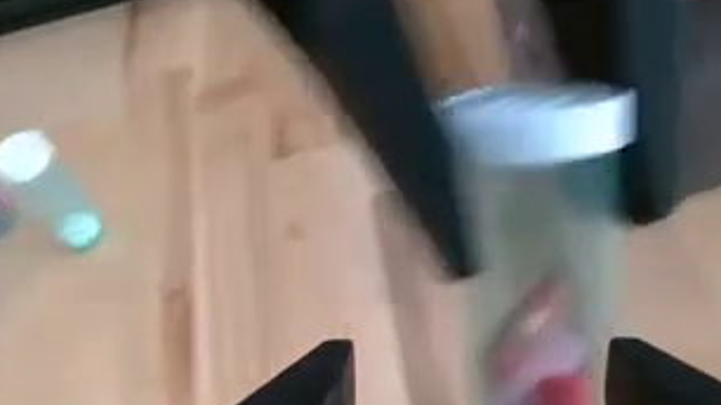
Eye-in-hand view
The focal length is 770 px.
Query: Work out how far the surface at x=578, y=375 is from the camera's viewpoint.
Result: Roughly 111 mm.
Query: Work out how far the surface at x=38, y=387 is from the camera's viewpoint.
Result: Roughly 341 mm.
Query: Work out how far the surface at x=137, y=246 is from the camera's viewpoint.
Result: Roughly 380 mm.
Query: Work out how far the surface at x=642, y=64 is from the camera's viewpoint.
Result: Roughly 108 mm.
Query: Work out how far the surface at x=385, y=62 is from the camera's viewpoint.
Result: Roughly 109 mm.
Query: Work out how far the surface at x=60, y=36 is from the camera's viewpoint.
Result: Roughly 509 mm.
